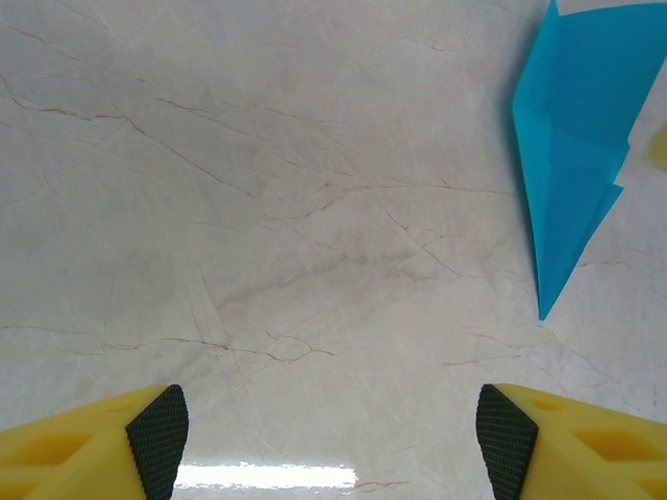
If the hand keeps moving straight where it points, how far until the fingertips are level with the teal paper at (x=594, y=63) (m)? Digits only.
0.214
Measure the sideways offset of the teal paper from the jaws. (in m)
right: 0.168
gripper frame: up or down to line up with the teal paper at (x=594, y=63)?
up
